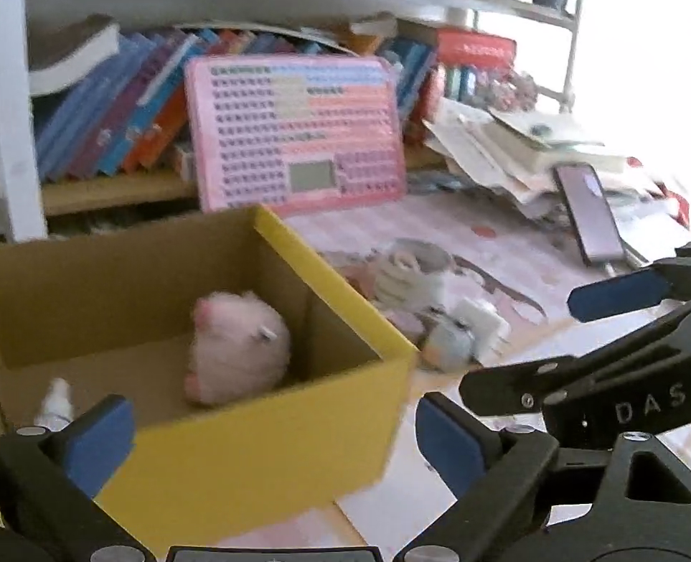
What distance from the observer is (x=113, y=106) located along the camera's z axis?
62.5cm

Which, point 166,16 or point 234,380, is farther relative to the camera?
point 166,16

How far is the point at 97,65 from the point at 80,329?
0.38 m

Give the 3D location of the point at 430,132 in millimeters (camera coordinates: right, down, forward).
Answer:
(144, -242, 853)

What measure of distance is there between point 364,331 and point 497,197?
62.5 centimetres

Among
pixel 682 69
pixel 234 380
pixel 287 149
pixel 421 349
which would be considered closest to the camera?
pixel 234 380

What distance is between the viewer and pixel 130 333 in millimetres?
435

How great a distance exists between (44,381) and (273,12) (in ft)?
2.33

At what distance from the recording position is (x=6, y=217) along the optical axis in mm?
547

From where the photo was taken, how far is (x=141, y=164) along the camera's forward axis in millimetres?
683

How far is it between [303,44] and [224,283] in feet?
1.45

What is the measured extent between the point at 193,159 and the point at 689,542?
0.68 metres

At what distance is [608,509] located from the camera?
0.226ft

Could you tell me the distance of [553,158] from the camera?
746 mm

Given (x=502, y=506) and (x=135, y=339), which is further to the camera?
(x=135, y=339)

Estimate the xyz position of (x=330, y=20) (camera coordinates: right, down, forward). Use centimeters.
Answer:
(-1.7, -46.3, 87.7)

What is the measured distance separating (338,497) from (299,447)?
81 mm

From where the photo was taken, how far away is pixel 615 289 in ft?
0.79

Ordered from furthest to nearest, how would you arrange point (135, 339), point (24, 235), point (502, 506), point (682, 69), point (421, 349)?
1. point (682, 69)
2. point (24, 235)
3. point (421, 349)
4. point (135, 339)
5. point (502, 506)

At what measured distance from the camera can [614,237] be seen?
70.3cm

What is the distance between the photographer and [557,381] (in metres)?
0.16

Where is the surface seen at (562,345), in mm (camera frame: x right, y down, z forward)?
(230, 68, 532)

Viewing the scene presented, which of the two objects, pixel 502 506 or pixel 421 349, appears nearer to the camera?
pixel 502 506
